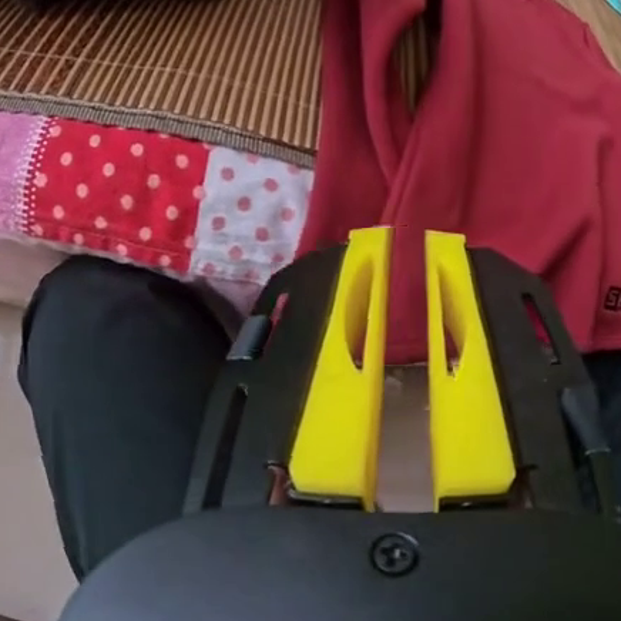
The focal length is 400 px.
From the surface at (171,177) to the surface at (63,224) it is 7.8 centimetres.
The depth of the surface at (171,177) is 24.3 centimetres.
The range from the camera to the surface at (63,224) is 23.5 centimetres.
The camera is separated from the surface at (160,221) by 24.8 centimetres.
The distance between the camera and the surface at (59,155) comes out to 22.3 centimetres.
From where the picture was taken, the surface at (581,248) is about 30.9 centimetres away.
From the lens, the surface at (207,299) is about 28.5 centimetres away.
